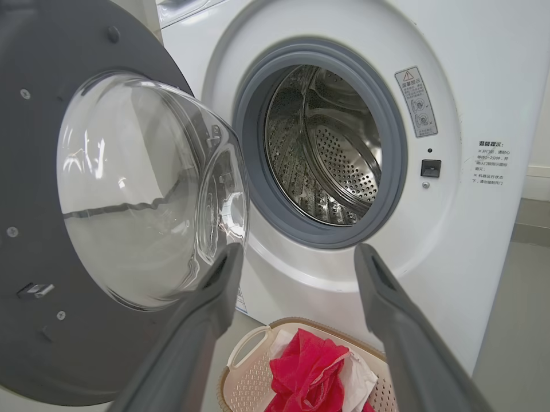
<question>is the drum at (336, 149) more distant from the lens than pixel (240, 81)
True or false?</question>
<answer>true</answer>
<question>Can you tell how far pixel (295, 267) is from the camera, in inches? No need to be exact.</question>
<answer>23 inches</answer>
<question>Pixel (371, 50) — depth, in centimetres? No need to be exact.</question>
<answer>33 centimetres</answer>
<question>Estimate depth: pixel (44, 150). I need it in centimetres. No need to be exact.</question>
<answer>21 centimetres</answer>
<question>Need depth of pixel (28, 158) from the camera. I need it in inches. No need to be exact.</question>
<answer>8 inches</answer>
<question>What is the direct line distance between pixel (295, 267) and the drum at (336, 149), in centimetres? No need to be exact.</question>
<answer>38 centimetres</answer>
